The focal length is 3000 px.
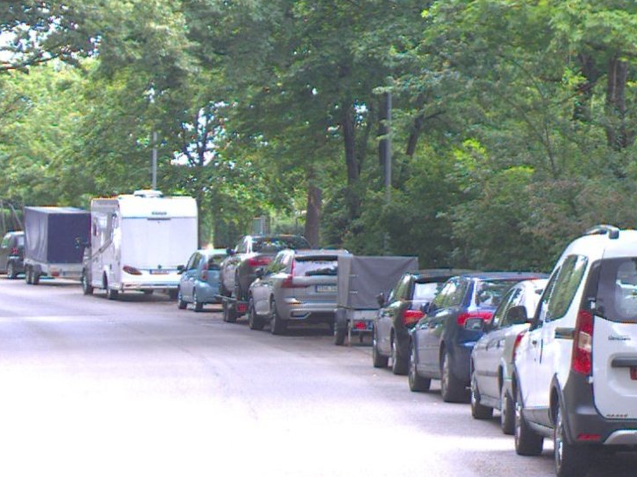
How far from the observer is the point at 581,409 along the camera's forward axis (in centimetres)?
2180

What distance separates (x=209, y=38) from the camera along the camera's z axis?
57895mm

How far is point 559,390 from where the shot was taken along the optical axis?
22.9m

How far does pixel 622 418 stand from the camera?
20857mm
